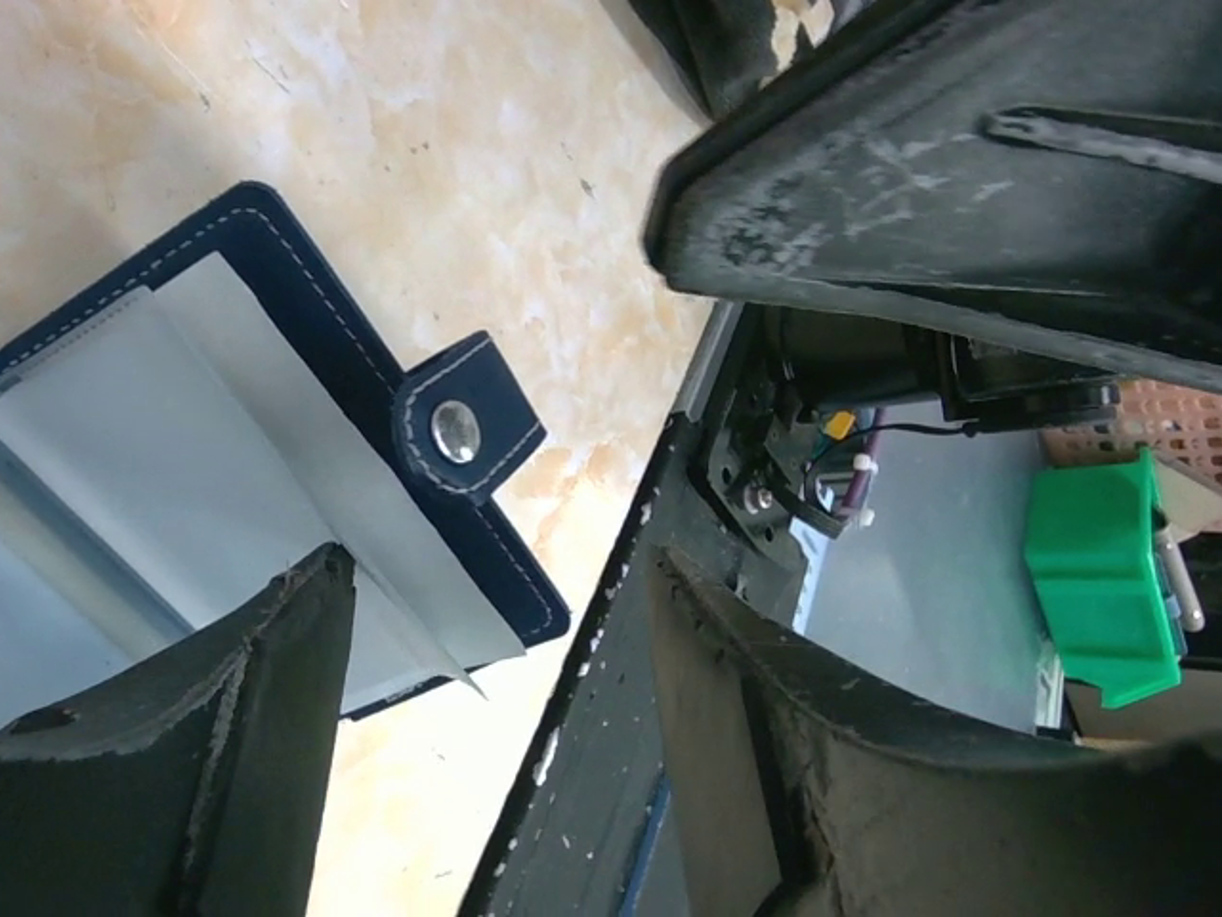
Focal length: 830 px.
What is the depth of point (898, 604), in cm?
46.4
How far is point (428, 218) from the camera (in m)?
0.240
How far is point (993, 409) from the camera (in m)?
0.303
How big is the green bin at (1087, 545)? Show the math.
Physical size ≈ 20.2 cm
Edge pixels: (1084, 469), (1116, 707)
Size in pixels = √((1116 - 1084)² + (707 - 469)²) = 240 px
